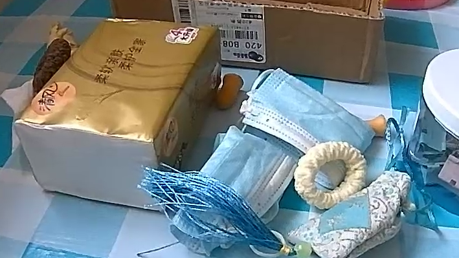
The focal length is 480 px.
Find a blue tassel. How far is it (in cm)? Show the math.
Pixel: (224, 218)
Endpoints: (143, 176), (283, 246)
Size in pixels = sqrt((283 - 143)^2 + (246 - 176)^2) = 157 px
Physical size: about 8.5 cm
Distance from the camera = focal length * physical size / size in pixels = 480 * 8.5 / 157 = 26.0 cm
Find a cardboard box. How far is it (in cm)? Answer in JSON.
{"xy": [296, 8], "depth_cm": 35.7}
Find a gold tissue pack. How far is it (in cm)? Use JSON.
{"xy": [130, 99], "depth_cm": 27.9}
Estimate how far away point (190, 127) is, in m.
0.32
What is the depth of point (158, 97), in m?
0.28
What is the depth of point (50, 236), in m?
0.28
